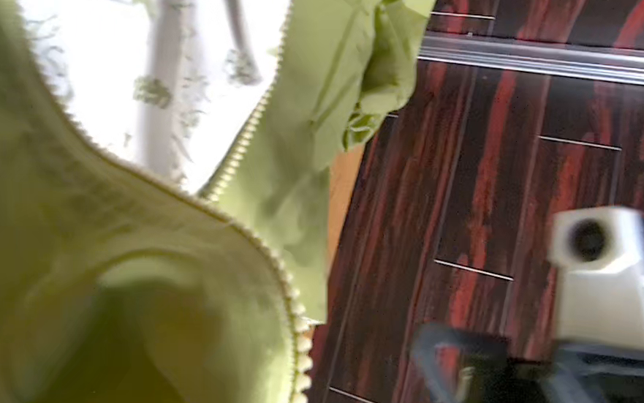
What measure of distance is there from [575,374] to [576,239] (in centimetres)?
11.0

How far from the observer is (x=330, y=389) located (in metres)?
0.769

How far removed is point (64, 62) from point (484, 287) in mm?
729

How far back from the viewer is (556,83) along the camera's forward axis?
890mm

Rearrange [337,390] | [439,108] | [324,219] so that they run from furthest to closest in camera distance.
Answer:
[439,108] > [337,390] > [324,219]

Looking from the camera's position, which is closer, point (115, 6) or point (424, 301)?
point (115, 6)

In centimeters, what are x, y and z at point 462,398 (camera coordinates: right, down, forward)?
(6.9, 9.5, 26.1)

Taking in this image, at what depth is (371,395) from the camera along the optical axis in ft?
2.493

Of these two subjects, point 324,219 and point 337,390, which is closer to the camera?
point 324,219

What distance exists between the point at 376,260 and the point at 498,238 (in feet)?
0.609

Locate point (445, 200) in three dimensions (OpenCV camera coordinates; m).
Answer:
(0.194, 0.001, 0.845)

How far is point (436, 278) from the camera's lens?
806 mm

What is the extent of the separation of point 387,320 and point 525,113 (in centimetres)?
39.1

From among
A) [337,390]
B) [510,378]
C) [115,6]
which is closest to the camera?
[115,6]

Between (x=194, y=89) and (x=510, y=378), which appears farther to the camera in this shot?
(x=510, y=378)

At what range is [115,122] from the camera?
0.624 feet

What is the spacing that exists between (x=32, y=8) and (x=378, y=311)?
0.710m

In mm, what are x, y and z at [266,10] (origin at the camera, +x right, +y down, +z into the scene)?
(-21, -65, 183)

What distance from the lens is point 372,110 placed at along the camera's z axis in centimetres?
50.2

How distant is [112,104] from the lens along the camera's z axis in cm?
18.8

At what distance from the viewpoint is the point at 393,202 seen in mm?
855

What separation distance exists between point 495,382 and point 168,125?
0.208 metres

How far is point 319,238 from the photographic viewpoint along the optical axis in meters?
0.479
